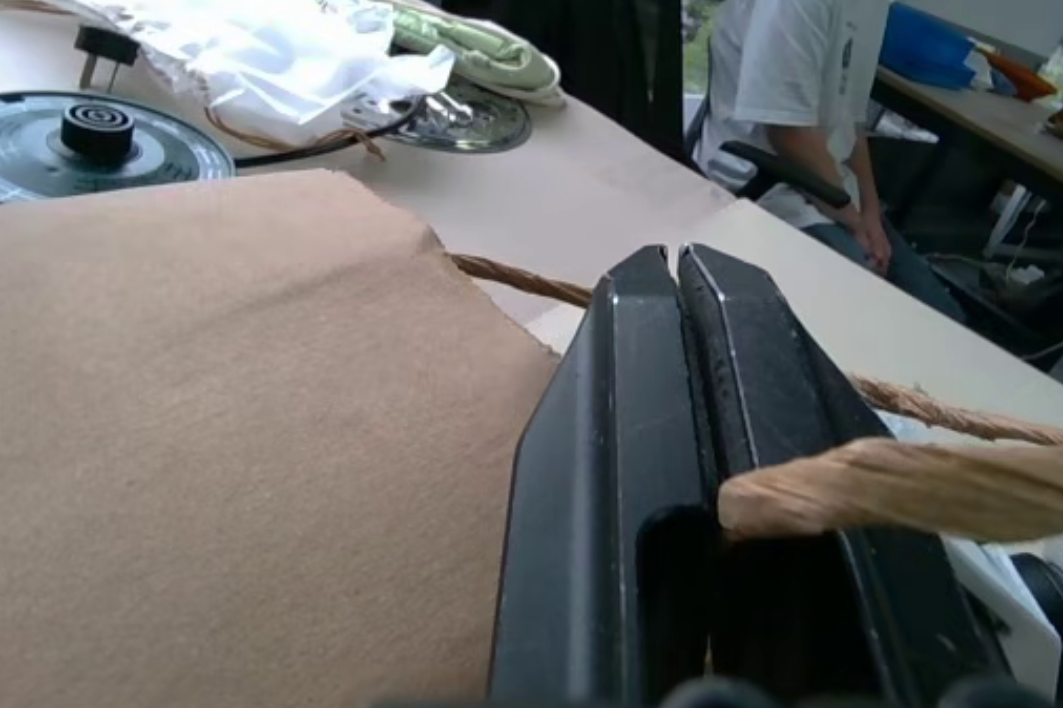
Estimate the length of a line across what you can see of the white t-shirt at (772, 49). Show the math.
Actual span ~ 27.8 cm
Opposite edges: (710, 40), (875, 64)
Apparent span = sqrt((875 - 710)**2 + (64 - 40)**2) = 167 px
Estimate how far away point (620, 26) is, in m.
1.03
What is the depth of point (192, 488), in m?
0.10
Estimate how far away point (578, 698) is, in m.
0.06
